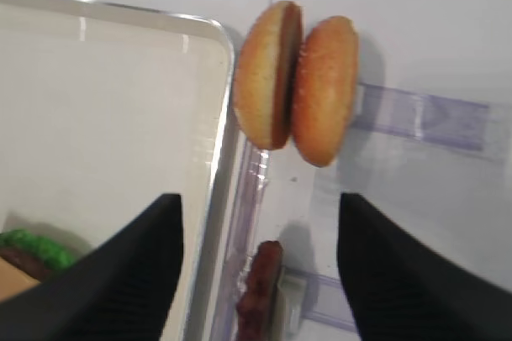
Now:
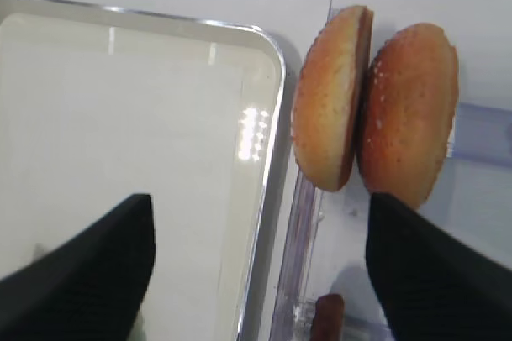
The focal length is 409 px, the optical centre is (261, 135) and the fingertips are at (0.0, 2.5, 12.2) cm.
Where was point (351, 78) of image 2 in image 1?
[277, 53]
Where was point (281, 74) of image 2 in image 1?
[230, 59]
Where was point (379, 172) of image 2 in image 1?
[302, 130]
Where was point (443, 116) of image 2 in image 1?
[346, 83]
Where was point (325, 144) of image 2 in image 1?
[258, 104]
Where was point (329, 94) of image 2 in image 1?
[259, 64]
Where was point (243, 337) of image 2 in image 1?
[197, 288]
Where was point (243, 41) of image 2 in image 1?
[200, 31]
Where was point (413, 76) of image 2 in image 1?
[324, 54]
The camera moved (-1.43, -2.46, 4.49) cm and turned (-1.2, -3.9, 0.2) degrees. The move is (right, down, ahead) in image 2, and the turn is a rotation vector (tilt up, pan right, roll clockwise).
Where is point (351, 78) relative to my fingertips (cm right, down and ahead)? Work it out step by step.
Match in image 1: (277, 53)
Lens distortion: small
Without the rotation = (277, 53) rotated by (1.2, 3.9, -0.2) degrees = (305, 44)
Shift in x = 305 - 351 = -46 px
Pixels from centre = 305 - 261 = 44 px
Depth = (focal length * move right - pixels from centre * move ahead) / shift = (409 * (-1.43) - 44 * 4.49) / (-46) = (-584.87 - 197.56) / (-46) = -782.43 / (-46) = 17.0 cm
Right of the camera = (x - centre x) * depth / focal length = (351 - 261) * 17.0 / 409 = 3.7 cm
Down from the camera = (y - centre y) * depth / focal length = (78 - 135) * 17.0 / 409 = -2.4 cm
From the fingertips = (right, down, depth) - fingertips = (3.7, -2.4, 17.0) - (0.0, 2.5, 12.2) = (3.7, -4.9, 4.8) cm
Between the fingers? no
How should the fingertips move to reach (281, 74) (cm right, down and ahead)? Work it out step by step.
Match in image 1: (230, 59)
Lens distortion: small
Without the rotation = (230, 59) rotated by (1.2, 3.9, -0.2) degrees = (258, 50)
Shift in y = 50 - 74 = -24 px
Pixels from centre = 50 - 135 = -85 px
Depth = (focal length * move down - pixels from centre * move ahead) / shift = (409 * (-2.46) - (-85) * 4.49) / (-24) = (-1006.14 - (-381.65)) / (-24) = -624.49 / (-24) = 26.0 cm
Right of the camera = (x - centre x) * depth / focal length = (281 - 261) * 26.0 / 409 = 1.3 cm
Down from the camera = (y - centre y) * depth / focal length = (74 - 135) * 26.0 / 409 = -3.9 cm
From the fingertips = (right, down, depth) - fingertips = (1.3, -3.9, 26.0) - (0.0, 2.5, 12.2) = (1.3, -6.4, 13.8) cm
Between the fingers? no
